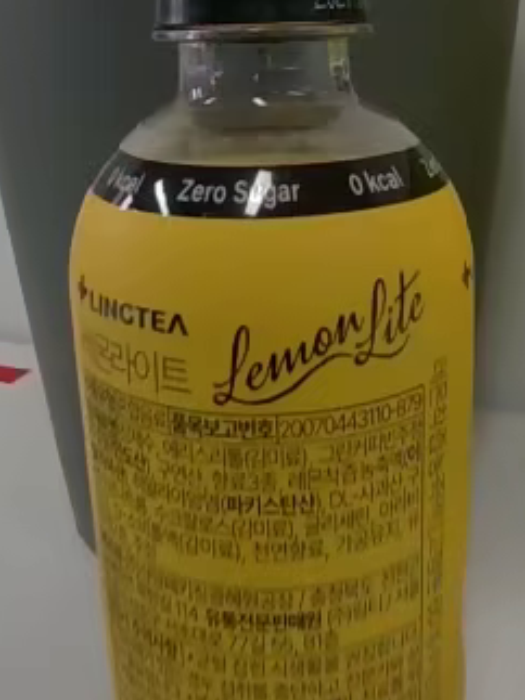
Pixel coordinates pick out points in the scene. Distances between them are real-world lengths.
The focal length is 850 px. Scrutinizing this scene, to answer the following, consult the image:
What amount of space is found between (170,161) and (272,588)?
0.06 metres

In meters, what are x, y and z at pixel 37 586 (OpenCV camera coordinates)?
(-0.077, 0.080, 0.309)

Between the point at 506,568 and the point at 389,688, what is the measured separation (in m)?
0.19

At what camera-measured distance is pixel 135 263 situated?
110 millimetres

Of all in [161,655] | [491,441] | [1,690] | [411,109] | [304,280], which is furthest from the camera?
[491,441]

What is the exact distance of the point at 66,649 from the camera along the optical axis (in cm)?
28.1

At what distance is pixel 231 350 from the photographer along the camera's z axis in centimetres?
10.8

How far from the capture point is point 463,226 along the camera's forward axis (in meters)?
0.12

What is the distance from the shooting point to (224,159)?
10.8 centimetres

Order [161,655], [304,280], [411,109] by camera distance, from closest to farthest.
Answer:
1. [304,280]
2. [161,655]
3. [411,109]

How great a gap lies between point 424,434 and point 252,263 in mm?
36

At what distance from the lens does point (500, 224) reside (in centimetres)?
38.8

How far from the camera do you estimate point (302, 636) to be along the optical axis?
124 mm

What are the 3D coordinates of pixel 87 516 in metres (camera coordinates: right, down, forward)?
(-0.063, 0.059, 0.320)

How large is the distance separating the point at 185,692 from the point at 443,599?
1.60 inches

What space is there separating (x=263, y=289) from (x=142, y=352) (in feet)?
0.06

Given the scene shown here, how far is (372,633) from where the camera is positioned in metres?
0.13

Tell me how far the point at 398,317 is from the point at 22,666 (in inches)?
8.35

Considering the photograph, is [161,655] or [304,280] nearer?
[304,280]

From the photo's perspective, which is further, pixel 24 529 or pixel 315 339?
pixel 24 529

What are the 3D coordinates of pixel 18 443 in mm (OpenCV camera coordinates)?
(-113, 42, 408)

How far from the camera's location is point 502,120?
0.907ft

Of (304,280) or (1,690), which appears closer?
(304,280)
